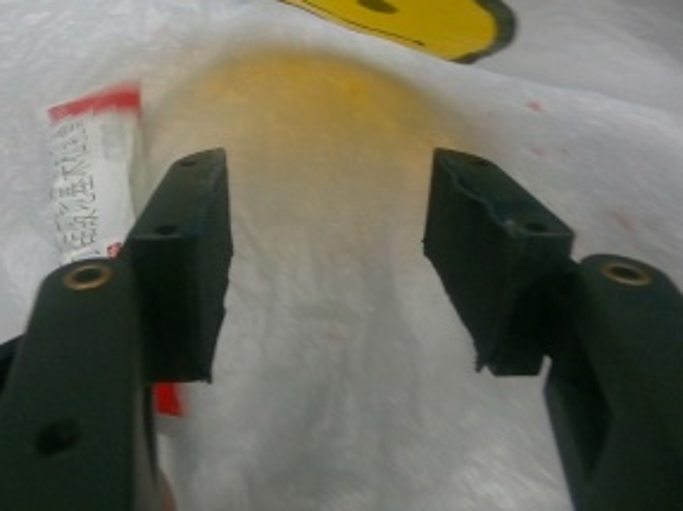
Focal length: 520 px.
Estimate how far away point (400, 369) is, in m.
0.128
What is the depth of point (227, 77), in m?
0.186
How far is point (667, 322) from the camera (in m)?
0.065
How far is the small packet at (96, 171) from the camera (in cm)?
14.4
